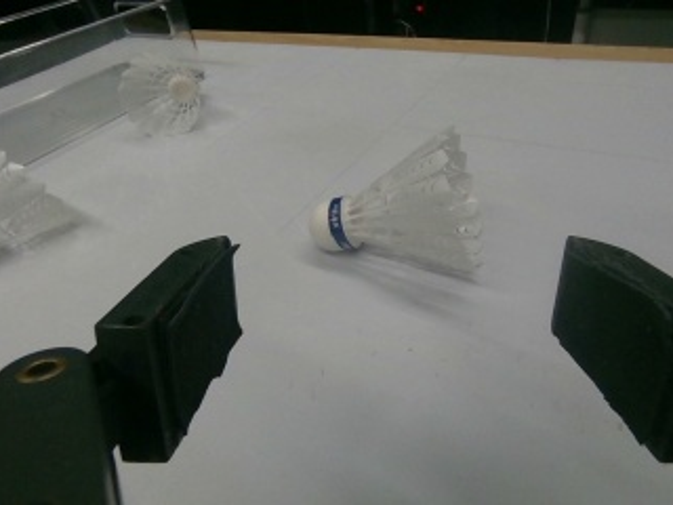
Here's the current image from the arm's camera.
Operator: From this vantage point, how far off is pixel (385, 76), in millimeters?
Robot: About 404 mm
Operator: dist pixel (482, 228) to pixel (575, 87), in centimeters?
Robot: About 18.7 cm
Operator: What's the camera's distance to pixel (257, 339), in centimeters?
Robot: About 19.6 cm
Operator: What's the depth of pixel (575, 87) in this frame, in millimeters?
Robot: About 333 mm
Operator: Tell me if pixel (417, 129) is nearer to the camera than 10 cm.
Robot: No
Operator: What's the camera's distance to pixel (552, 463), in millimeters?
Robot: About 137 mm
